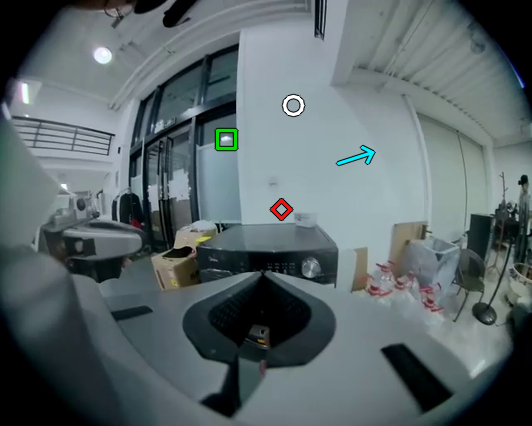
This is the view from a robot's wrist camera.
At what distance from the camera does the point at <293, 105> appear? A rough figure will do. 117 centimetres
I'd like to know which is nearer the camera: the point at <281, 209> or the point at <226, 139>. the point at <281, 209>
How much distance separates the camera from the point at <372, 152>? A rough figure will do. 107 centimetres
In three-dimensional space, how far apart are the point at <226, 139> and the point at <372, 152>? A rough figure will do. 202 centimetres
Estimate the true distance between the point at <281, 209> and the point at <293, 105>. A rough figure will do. 122 centimetres
